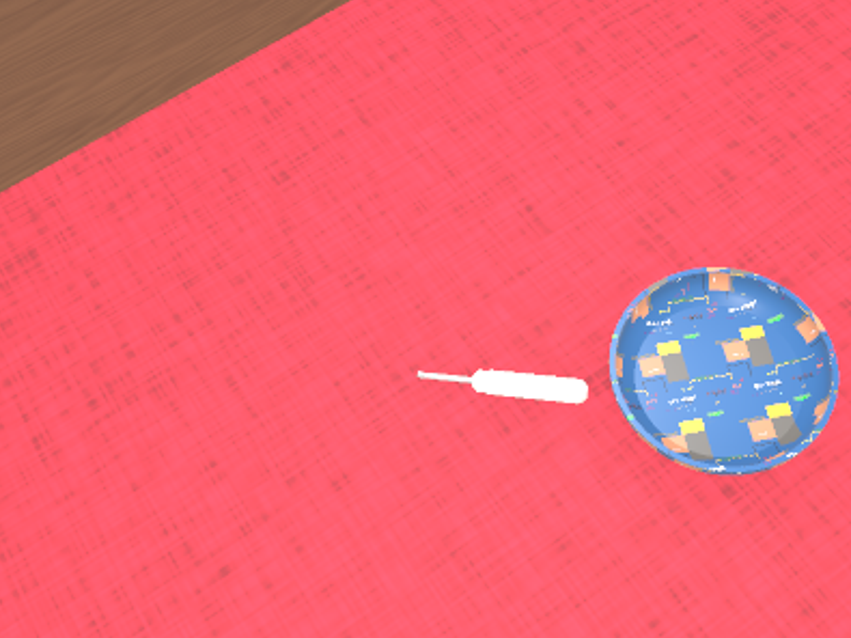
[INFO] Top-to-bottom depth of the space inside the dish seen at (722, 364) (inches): 0.8 in
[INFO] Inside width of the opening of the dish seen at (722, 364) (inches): 5.1 in
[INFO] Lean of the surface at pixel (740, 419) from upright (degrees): 90 deg
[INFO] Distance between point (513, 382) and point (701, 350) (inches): 4.8 in
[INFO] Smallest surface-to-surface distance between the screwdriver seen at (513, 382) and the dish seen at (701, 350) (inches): 0.6 in
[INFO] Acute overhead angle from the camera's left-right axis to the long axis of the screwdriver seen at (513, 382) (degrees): 9 deg
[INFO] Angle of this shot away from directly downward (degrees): 28 deg
